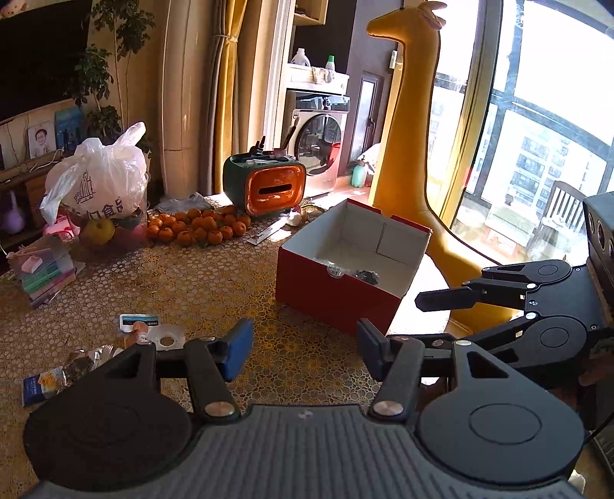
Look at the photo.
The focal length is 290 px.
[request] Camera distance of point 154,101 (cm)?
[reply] 146.2 cm.
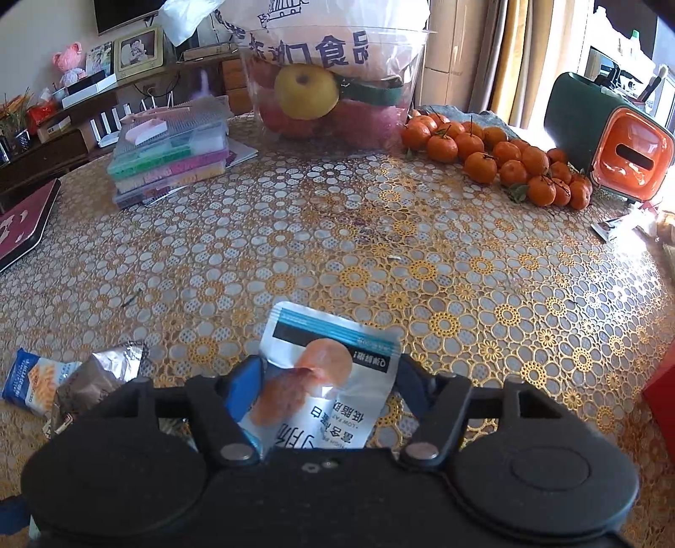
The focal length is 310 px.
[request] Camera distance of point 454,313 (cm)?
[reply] 18.9 cm.
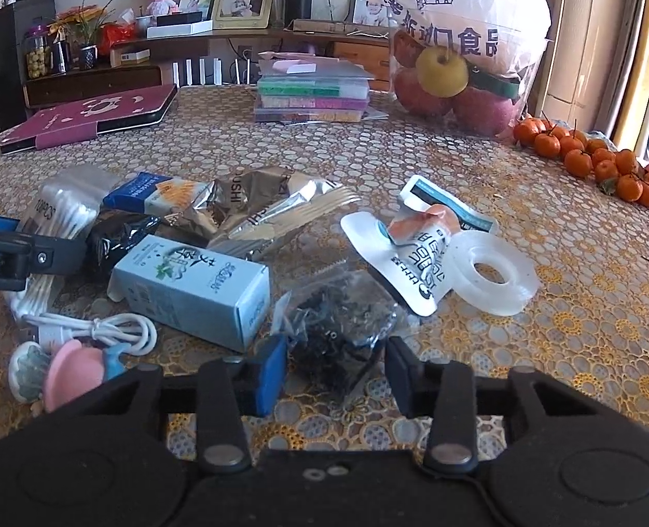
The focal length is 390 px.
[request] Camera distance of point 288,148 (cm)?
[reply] 36.4 cm.
